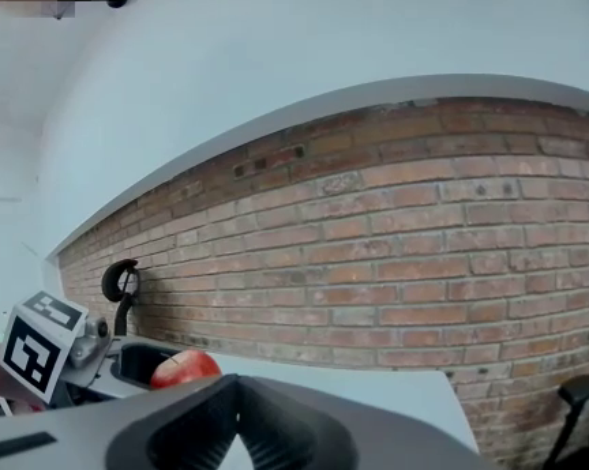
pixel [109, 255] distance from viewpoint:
0.839 m.
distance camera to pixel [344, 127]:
0.538 m.
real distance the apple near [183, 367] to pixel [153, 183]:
0.703 m.
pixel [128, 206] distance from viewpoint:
0.780 m.
